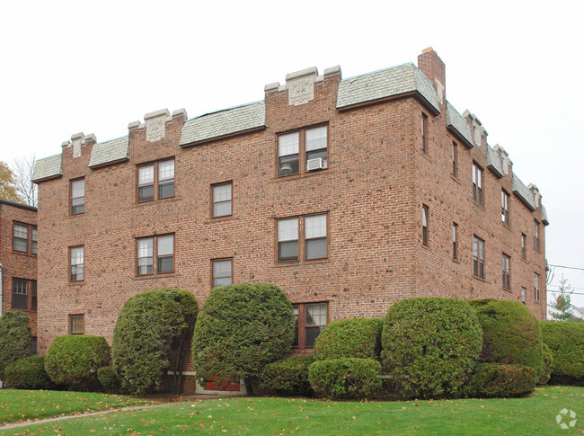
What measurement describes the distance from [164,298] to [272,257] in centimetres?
391

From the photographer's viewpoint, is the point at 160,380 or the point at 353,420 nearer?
the point at 353,420

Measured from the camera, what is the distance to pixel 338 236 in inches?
808

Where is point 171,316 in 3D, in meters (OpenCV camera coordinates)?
(-4.09, 3.34, 21.61)

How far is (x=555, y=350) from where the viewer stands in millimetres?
22109

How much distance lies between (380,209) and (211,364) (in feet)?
23.0

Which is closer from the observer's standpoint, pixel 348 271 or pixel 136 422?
pixel 136 422

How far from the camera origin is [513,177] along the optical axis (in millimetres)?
31641

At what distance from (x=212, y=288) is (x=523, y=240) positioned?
18.1 meters

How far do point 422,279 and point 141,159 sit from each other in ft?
41.2

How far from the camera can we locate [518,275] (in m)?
30.8

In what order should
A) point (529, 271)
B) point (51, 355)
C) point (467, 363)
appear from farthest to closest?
1. point (529, 271)
2. point (51, 355)
3. point (467, 363)

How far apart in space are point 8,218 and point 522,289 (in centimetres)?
2577

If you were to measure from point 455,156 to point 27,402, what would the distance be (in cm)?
1653

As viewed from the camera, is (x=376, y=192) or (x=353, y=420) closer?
(x=353, y=420)

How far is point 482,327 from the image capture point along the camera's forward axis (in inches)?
705

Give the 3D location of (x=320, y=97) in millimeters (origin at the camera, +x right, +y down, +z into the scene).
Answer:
(953, -4052, 21516)

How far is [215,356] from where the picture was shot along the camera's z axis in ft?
63.9

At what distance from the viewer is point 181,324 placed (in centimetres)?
2212

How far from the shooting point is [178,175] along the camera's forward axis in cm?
2467

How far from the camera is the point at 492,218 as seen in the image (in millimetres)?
27328

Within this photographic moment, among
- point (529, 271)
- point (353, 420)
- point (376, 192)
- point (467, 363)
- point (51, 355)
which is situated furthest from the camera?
point (529, 271)

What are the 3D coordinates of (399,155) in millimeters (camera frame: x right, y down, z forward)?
(3338, -1955, 19875)
